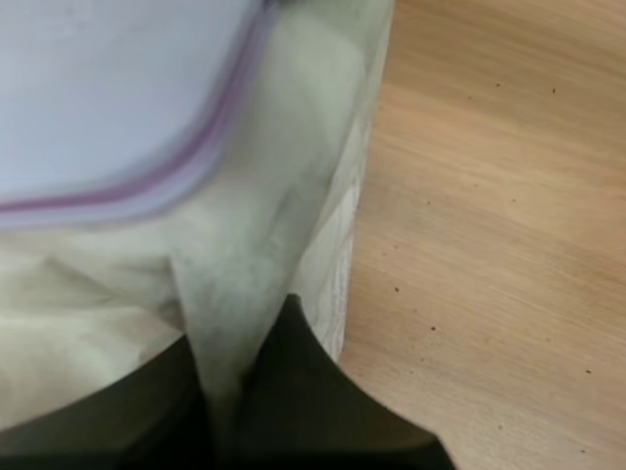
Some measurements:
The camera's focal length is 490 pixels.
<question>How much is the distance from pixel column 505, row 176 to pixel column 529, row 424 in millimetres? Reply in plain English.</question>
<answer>It comes to 88 mm.</answer>
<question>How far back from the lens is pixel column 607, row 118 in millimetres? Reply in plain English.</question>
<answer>It's about 204 mm away.</answer>
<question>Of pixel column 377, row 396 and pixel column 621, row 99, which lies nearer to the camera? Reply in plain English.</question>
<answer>Pixel column 377, row 396 sits closer.</answer>
